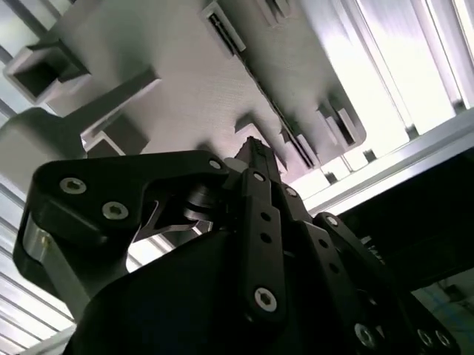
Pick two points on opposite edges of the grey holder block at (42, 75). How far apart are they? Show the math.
Actual span ≈ 4.7 cm
Endpoints: (23, 94), (69, 51)
Span in pixels = √((69 - 23)² + (94 - 51)²) = 63 px
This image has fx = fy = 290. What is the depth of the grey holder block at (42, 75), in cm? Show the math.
Depth = focal length · actual span / span in pixels = 290 · 4.7 / 63 = 21.6 cm
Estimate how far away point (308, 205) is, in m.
0.296
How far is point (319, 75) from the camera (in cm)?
22.7
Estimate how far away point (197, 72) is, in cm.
22.9
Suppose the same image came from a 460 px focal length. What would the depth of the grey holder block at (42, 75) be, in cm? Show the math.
Depth = focal length · actual span / span in pixels = 460 · 4.7 / 63 = 34.3 cm
